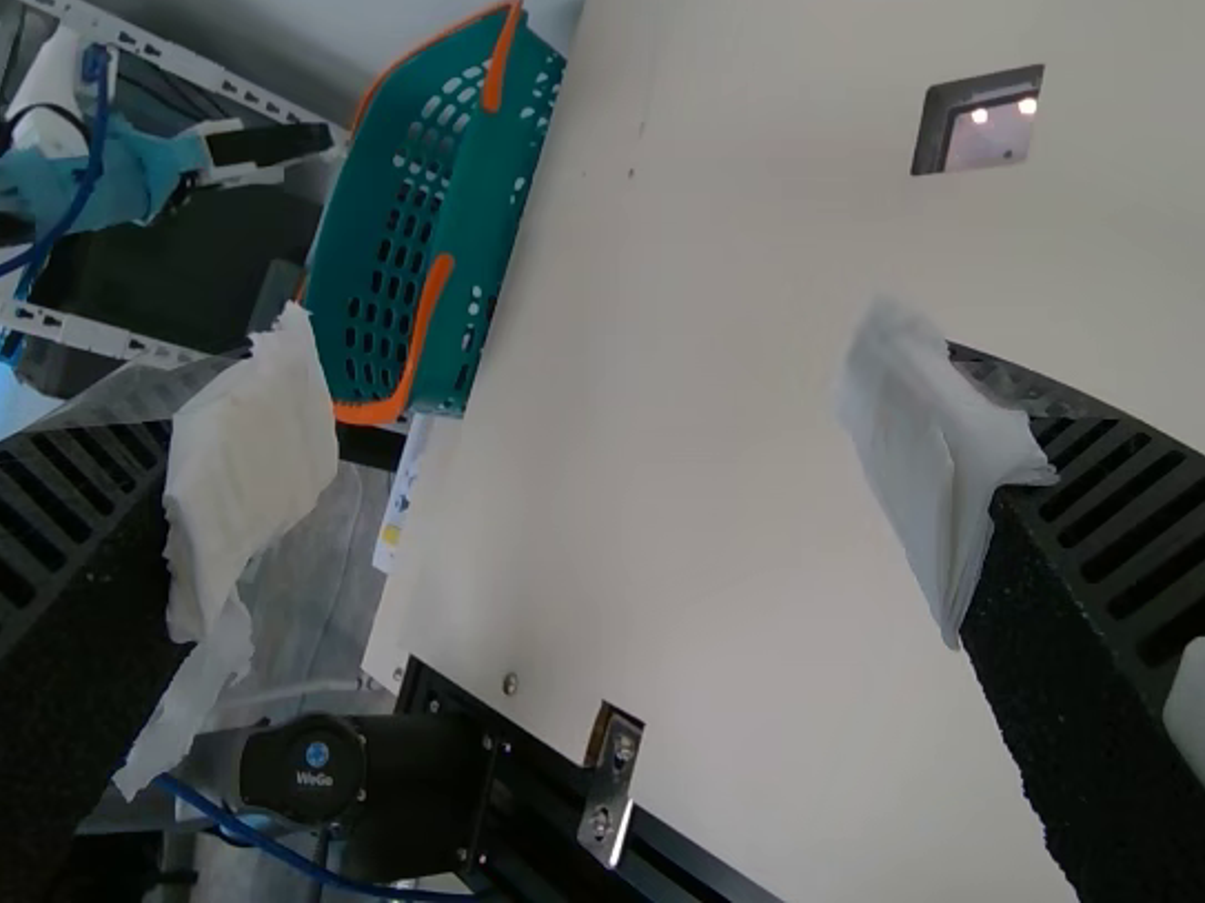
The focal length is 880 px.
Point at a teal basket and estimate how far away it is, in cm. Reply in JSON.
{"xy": [493, 87], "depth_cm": 69.6}
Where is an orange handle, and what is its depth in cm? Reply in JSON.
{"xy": [376, 413], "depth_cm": 70.2}
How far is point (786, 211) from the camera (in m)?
0.51
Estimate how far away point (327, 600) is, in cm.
230.6
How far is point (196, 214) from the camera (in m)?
1.20
